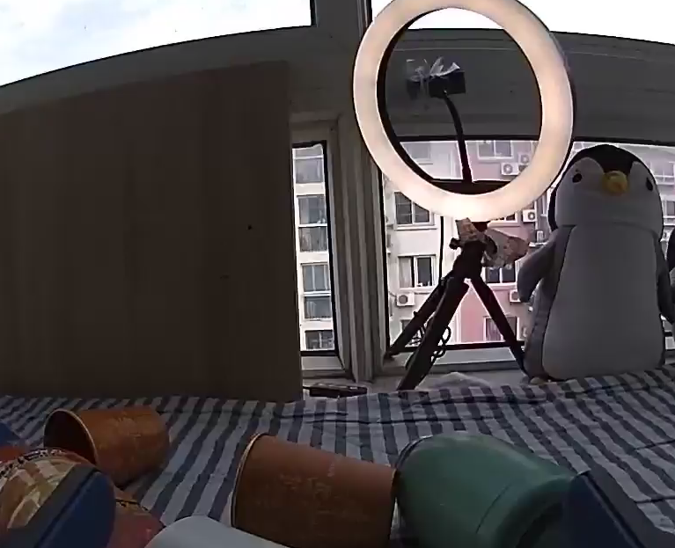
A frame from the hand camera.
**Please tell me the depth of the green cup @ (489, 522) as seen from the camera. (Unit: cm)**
21 cm

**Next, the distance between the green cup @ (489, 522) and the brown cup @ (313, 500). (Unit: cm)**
10 cm

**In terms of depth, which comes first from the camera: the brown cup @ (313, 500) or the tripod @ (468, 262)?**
the brown cup

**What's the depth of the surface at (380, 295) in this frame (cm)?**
69 cm

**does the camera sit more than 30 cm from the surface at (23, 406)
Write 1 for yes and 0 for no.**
1

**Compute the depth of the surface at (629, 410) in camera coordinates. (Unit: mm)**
451 mm

